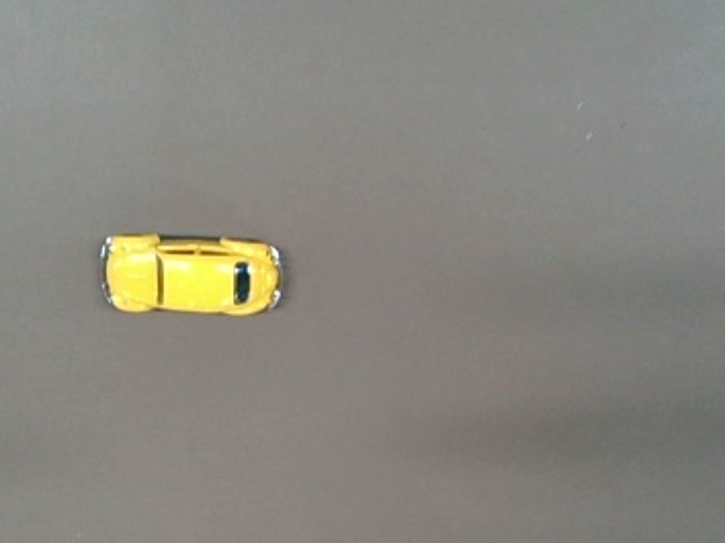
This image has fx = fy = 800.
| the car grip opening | 0.045 m |
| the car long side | 0.113 m |
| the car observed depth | 0.475 m |
